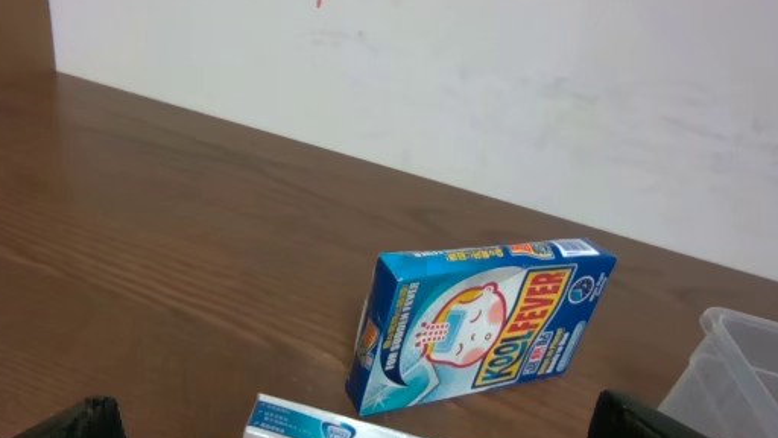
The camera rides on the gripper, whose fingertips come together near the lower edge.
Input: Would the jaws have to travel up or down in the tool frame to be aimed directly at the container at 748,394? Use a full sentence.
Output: For pointing at the container at 748,394, the required vertical shift in the end effector's frame is down.
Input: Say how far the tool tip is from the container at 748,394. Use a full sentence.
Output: Measured from the fingertips, the container at 748,394 is 25.0 cm away.
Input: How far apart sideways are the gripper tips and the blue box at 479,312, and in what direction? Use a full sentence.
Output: The left-right offset of the blue box with respect to the end effector is 8.0 cm right.
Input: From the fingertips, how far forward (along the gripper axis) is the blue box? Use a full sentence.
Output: Looking down the gripper's axis, the fingertips are behind the blue box by 17.5 cm.
